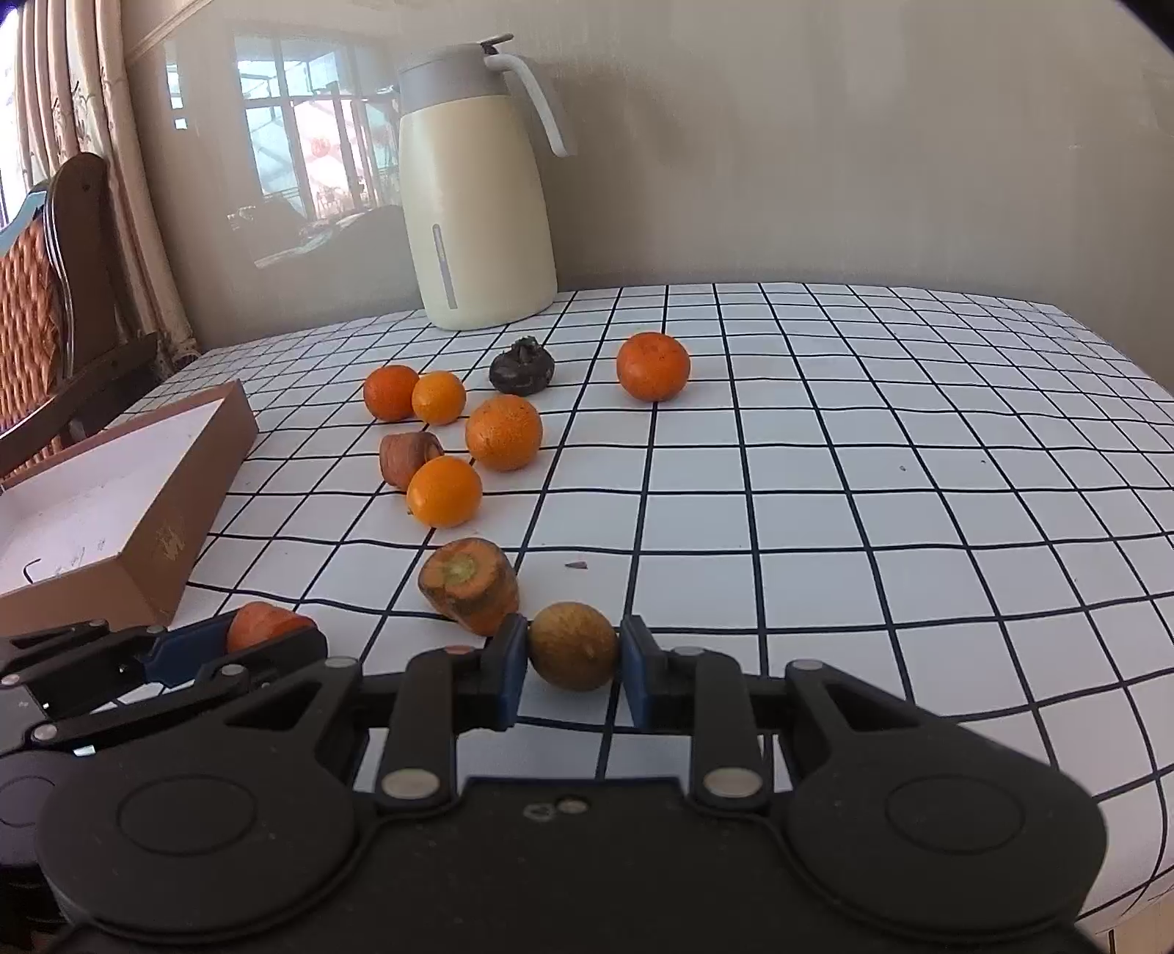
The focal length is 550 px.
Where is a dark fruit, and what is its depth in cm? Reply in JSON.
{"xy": [523, 369], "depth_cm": 34.4}
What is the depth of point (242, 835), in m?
0.042
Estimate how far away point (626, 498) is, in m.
0.251
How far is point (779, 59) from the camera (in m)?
0.388
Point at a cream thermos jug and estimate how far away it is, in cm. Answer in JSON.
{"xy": [475, 207], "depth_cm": 42.3}
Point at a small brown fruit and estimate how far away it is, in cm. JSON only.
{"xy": [572, 637], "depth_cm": 13.4}
